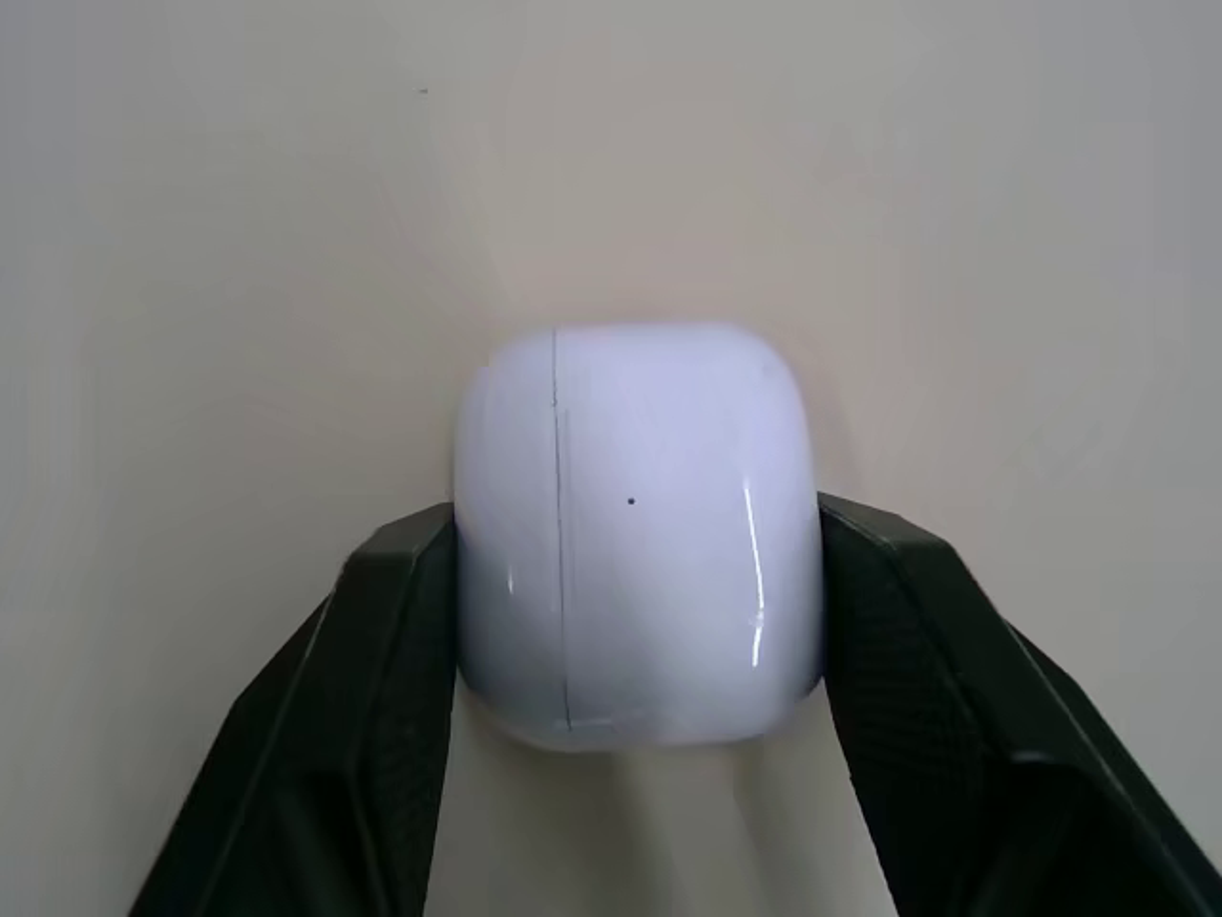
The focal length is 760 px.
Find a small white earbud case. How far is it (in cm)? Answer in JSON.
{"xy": [638, 530], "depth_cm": 8.1}
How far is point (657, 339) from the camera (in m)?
0.094
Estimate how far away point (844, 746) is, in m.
0.081
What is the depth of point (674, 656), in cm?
7.9
